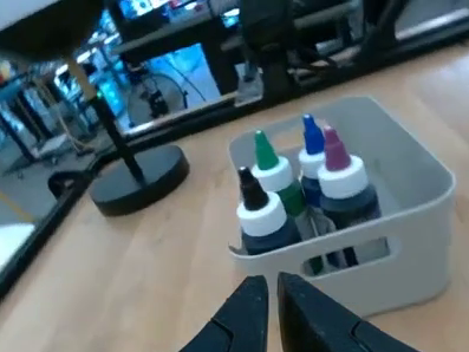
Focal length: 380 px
Operator: Starting above the small white cap at x=343, y=183, does the gripper need to move right in the image to reach the small bottle at x=269, y=230?
A) no
B) yes
Robot: A) no
Operator: Were the photo printed and hung upside down on a wall, which of the green-bodied bottle at x=272, y=169 or the small bottle at x=269, y=230 would be seen nearer the ceiling?
A) the green-bodied bottle
B) the small bottle
Robot: B) the small bottle
Operator: If the robot grabbed the small white cap at x=343, y=183 when it meant to grab the small bottle at x=269, y=230, did it err to the left or right?
A) left
B) right
Robot: B) right
